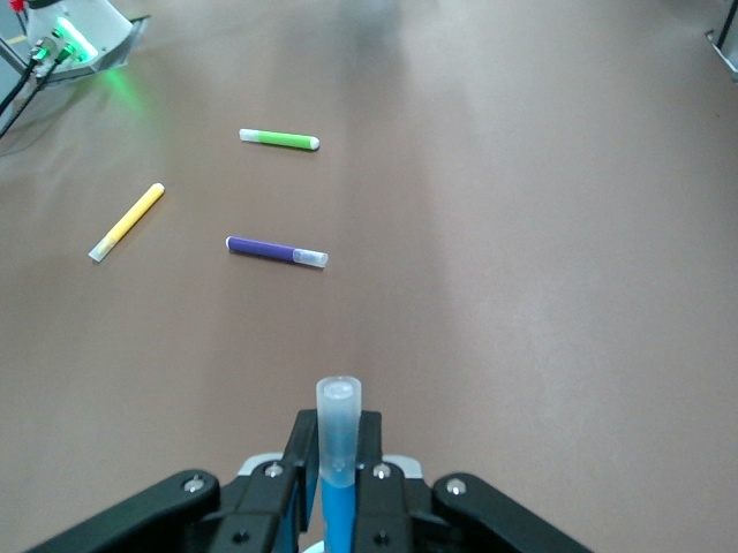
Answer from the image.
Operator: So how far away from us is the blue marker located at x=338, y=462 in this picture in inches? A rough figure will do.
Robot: 6 inches.
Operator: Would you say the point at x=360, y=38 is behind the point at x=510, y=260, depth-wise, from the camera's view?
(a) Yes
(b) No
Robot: a
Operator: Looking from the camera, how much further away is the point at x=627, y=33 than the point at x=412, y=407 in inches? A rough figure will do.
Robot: 7 inches.
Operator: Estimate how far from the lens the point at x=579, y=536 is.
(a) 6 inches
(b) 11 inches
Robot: b
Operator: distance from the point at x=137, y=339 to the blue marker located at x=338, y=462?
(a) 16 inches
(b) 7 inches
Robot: a
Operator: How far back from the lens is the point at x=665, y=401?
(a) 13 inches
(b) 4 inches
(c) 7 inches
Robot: a
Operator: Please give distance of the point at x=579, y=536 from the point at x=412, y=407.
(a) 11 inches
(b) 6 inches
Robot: b
